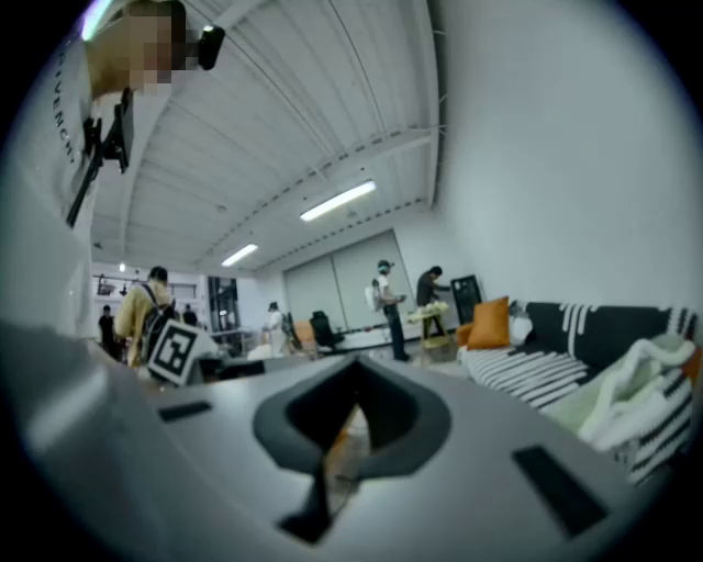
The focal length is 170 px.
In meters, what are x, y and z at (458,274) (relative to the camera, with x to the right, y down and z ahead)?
(2.042, 0.018, 2.971)

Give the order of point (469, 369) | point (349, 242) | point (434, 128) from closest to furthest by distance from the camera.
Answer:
point (469, 369)
point (434, 128)
point (349, 242)

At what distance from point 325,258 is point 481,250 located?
134.82 inches

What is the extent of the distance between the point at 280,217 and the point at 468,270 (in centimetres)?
343.2

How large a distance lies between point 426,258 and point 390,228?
1.03 m

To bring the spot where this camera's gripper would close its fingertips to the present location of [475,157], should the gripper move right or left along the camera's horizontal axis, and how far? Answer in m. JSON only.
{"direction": "right", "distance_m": 1.159}

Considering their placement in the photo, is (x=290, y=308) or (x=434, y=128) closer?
(x=434, y=128)

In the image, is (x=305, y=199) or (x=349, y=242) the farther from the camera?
(x=349, y=242)

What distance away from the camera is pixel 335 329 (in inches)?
147.59

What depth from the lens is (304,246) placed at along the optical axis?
4235 mm

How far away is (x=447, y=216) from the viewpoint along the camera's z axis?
109.45 inches

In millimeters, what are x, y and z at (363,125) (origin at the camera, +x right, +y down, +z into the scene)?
(84, -1634, 1459)

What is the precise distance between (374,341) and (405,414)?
369.4cm

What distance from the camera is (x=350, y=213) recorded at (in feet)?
8.42

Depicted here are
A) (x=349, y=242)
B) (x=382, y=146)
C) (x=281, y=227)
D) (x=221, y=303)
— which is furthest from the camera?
(x=221, y=303)

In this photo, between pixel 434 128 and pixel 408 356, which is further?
pixel 408 356

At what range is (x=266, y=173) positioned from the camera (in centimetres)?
176.1

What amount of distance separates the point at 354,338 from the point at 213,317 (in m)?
6.95

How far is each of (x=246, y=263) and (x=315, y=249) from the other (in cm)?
209.5

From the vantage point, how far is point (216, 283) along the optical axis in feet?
20.10

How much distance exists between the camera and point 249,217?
242.2cm

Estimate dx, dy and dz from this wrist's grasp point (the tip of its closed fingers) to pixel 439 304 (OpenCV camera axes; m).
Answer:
(1.035, 0.319, 1.764)

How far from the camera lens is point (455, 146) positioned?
1.43 metres

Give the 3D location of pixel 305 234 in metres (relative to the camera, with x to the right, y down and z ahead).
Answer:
(-1.125, -0.907, 3.627)

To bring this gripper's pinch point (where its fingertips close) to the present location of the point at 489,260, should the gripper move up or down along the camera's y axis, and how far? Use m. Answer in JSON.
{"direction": "up", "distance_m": 0.214}

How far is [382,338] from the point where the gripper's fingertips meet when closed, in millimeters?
3597

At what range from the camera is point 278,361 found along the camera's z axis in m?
0.17
